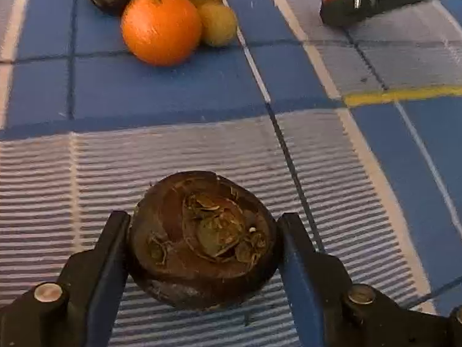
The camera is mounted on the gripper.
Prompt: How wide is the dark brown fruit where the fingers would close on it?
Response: 4.3 cm

